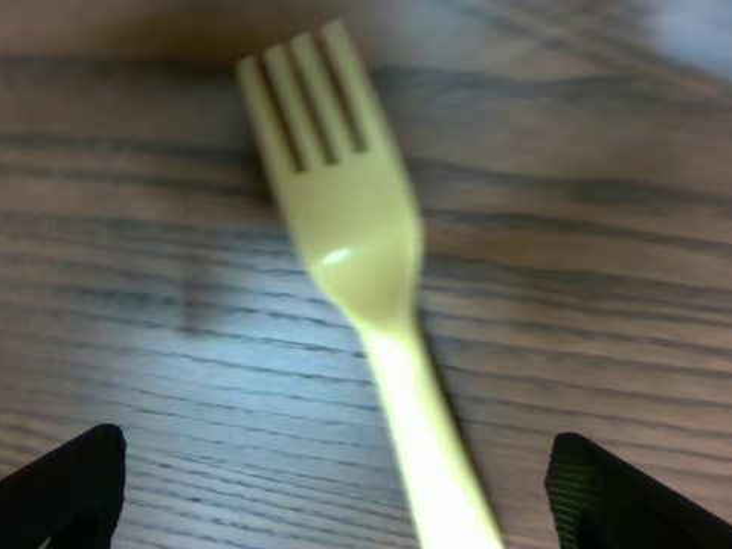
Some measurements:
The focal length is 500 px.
<question>In the actual world, the spot at pixel [508, 288] is how far from the spot at pixel [58, 394]?</question>
<answer>About 0.114 m</answer>
<question>In the actual world, the spot at pixel [328, 138] is how far from the spot at pixel [543, 496]?</question>
<answer>About 0.115 m</answer>
<question>In the actual world, the spot at pixel [78, 507] is how far from the spot at pixel [16, 520]?</question>
<answer>About 0.015 m</answer>
<question>The spot at pixel [16, 520] vs the spot at pixel [328, 138]: is the first one farther from the camera? Reply YES or NO.</question>
<answer>NO</answer>
<question>Where along the depth axis is the spot at pixel [543, 496], counting from the camera?</question>
<answer>About 0.141 m</answer>
<question>How far is the spot at pixel [153, 478] from me, looking through this camera?</question>
<answer>About 0.133 m</answer>
<question>Distance of the spot at pixel [78, 507] from the lens?</question>
<answer>About 0.076 m</answer>
